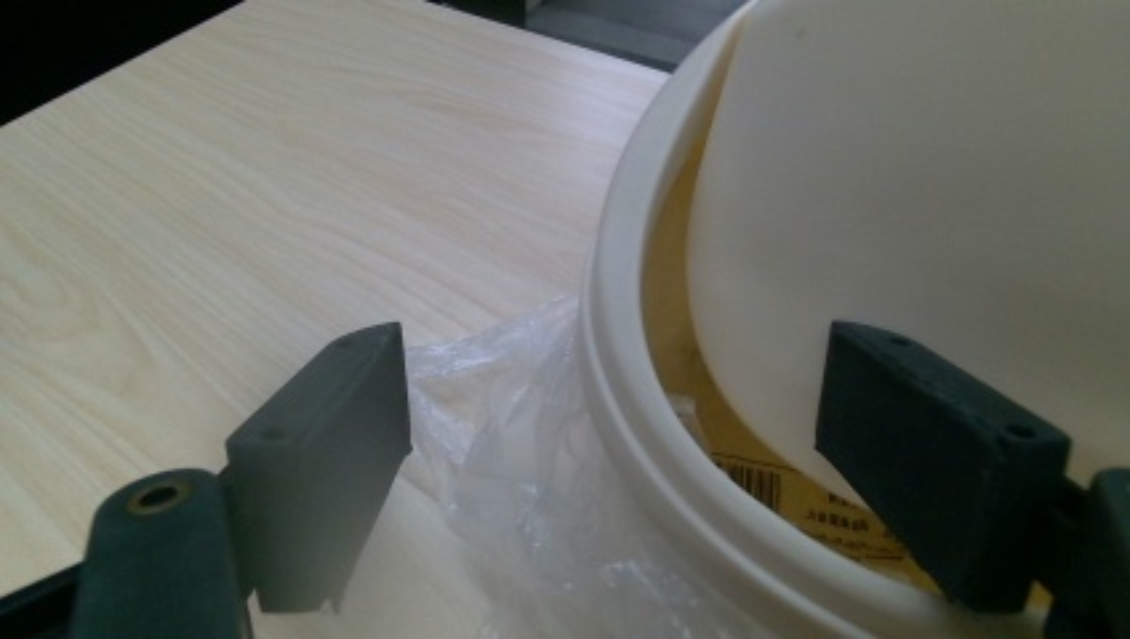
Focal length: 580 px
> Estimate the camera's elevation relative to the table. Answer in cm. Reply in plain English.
It's 23 centimetres up.
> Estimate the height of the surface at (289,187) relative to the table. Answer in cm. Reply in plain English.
It's 0 centimetres up.
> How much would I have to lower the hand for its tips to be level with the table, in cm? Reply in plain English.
I'd estimate 13 centimetres.
